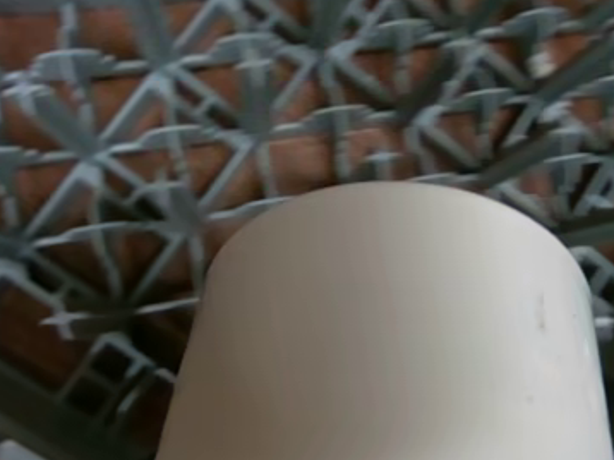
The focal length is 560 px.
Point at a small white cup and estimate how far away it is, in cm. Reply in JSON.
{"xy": [379, 399], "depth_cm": 6.5}
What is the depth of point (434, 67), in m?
0.284
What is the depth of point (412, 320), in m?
0.070
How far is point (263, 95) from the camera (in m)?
0.265
